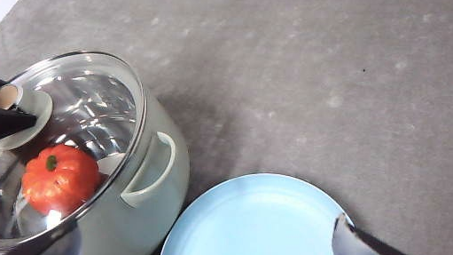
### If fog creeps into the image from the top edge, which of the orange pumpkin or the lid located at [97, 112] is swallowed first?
the lid

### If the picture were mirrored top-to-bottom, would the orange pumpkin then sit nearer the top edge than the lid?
yes

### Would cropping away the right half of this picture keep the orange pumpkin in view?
yes

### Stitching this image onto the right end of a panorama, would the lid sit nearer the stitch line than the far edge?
yes

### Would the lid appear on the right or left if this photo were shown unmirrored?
left

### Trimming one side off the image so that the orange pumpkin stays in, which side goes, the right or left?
right

